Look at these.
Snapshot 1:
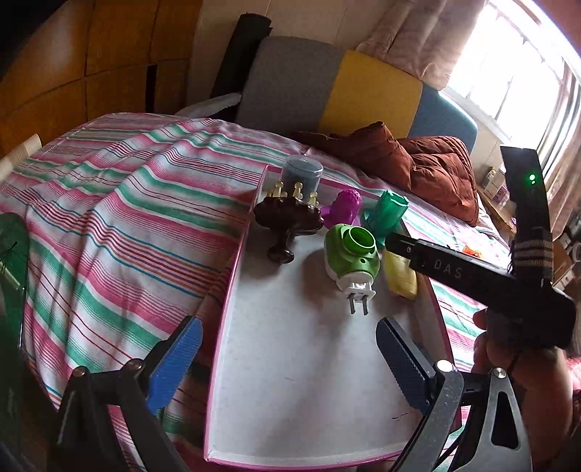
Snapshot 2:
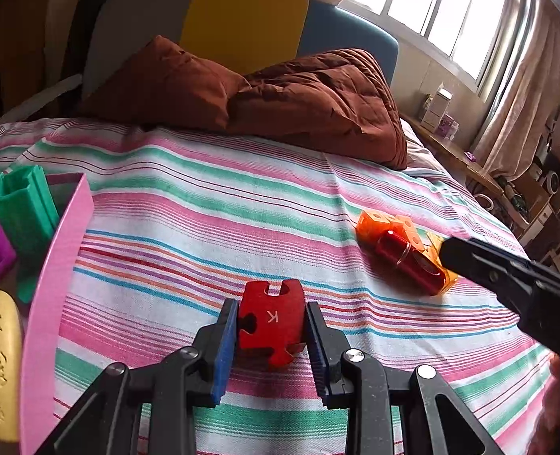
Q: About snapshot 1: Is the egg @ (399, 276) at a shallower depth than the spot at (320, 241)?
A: Yes
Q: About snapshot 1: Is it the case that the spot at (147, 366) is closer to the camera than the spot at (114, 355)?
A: Yes
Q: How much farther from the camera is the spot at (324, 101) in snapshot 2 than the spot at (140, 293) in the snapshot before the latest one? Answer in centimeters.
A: 12.5 cm
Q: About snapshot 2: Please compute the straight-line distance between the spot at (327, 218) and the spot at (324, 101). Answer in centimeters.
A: 16.5 cm
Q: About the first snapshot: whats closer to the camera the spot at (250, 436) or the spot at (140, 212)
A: The spot at (250, 436)
